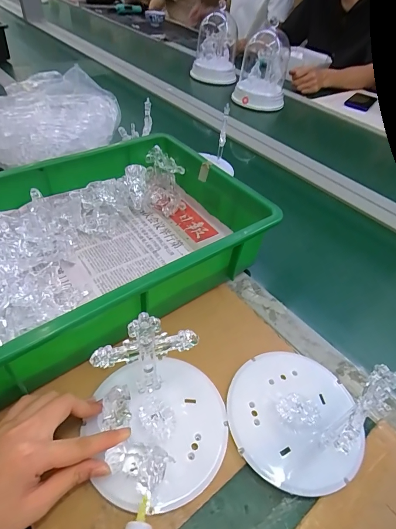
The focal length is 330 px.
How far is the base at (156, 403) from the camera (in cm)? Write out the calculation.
Edge pixels: (151, 315), (151, 513)
Actual span: about 15.8 cm
Span in the image = 513 - 315 = 198 px
Depth = focal length * actual span / span in the image = 330 * 15.8 / 198 = 26.3 cm
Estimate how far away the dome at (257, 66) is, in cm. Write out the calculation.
Edge pixels: (277, 22), (251, 110)
Actual span: about 24.9 cm
Span in the image = sqrt((277 - 251)^2 + (110 - 22)^2) = 92 px
Depth = focal length * actual span / span in the image = 330 * 24.9 / 92 = 89.3 cm
